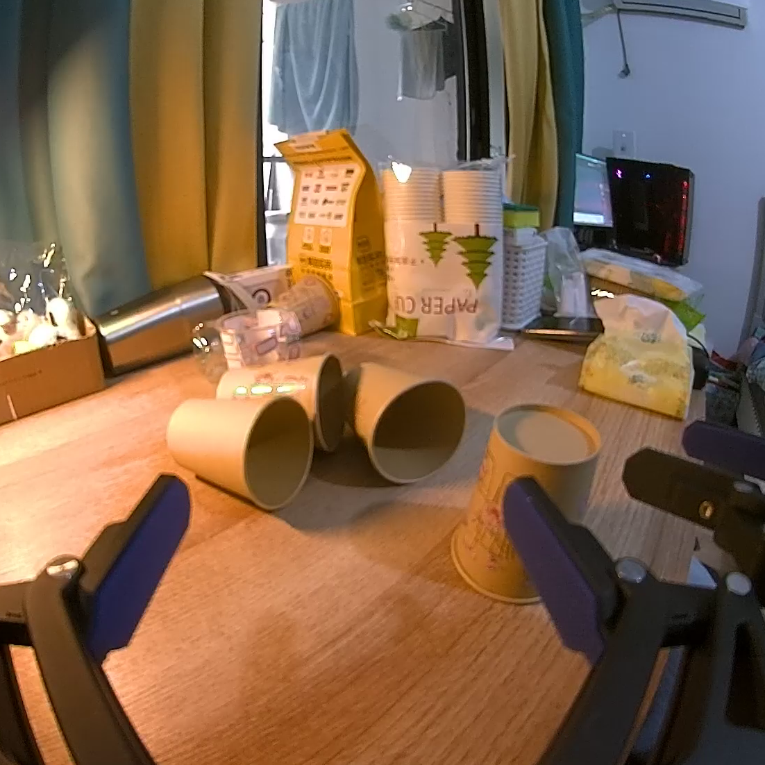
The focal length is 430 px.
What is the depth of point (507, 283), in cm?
51.3
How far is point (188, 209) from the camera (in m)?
0.474
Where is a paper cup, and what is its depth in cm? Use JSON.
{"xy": [270, 471], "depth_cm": 27.7}
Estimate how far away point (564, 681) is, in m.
0.131
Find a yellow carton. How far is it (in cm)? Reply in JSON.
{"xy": [336, 223], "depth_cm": 50.4}
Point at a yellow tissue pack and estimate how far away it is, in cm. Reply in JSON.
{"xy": [641, 361], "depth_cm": 34.0}
